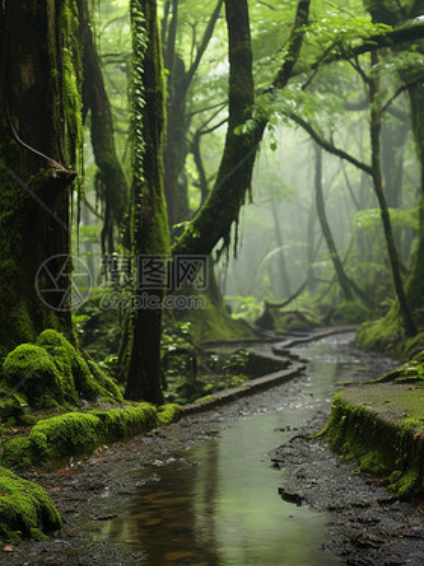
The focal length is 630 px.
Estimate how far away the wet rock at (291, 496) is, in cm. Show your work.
Endpoints: (277, 492), (304, 502)
Real size ≈ 21.4 cm
Size in pixels = √((304 - 277)² + (502 - 492)²) = 29 px
Depth = focal length · real size / size in pixels = 630 · 21.4 / 29 = 464.9 cm
